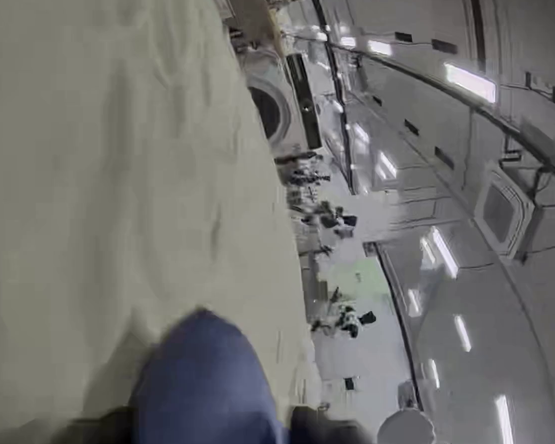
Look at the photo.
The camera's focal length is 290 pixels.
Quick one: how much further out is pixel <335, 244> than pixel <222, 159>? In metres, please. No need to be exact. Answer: Approx. 7.3 metres.
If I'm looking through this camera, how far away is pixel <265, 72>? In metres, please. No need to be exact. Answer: Approx. 1.4 metres.
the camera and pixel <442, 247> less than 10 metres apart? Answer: Yes.
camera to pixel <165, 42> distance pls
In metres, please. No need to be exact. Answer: Approx. 0.2 metres.
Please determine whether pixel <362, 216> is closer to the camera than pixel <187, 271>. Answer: No.
